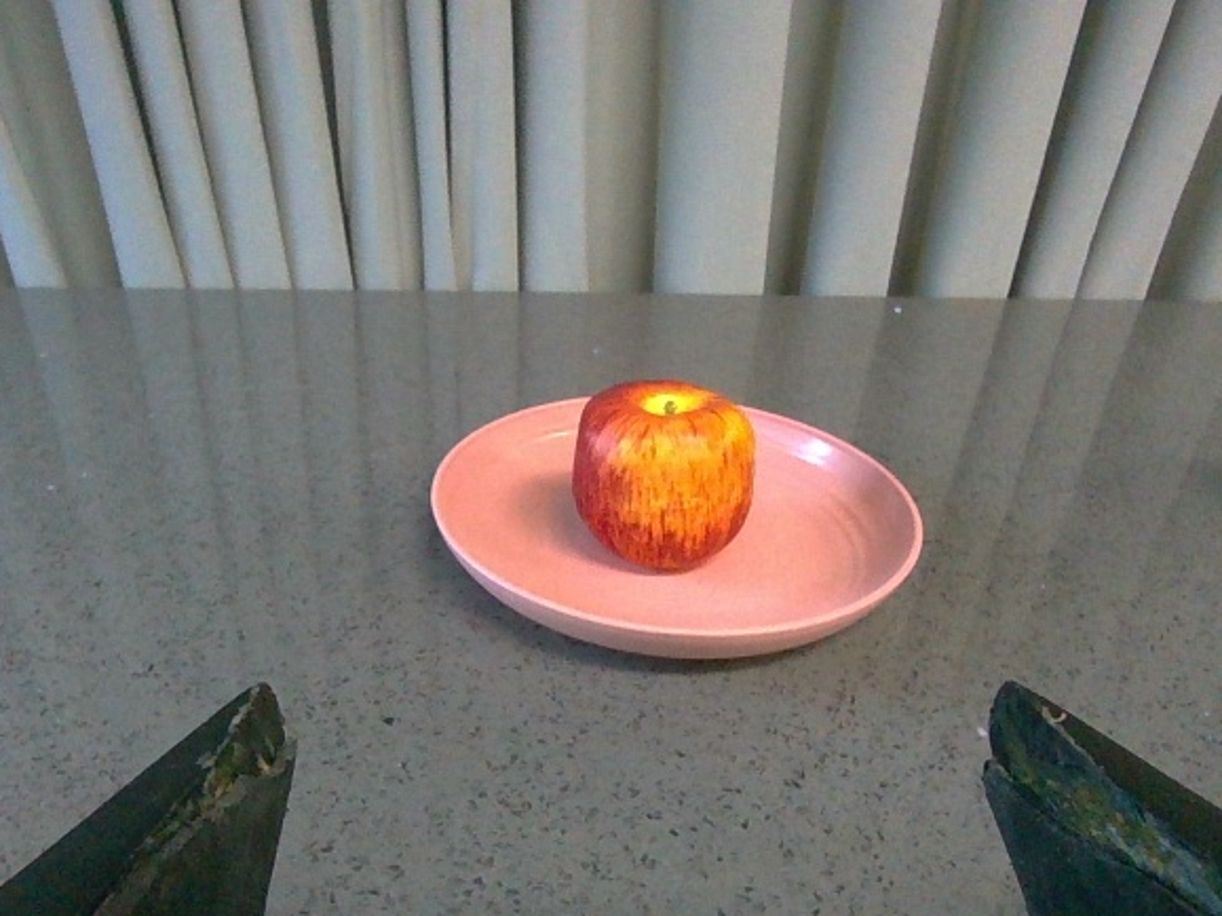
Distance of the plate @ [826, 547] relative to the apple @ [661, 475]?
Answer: Just about 9.4 centimeters.
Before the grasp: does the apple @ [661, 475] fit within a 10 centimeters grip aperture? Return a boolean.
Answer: True
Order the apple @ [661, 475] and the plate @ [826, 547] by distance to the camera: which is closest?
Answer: It's the apple.
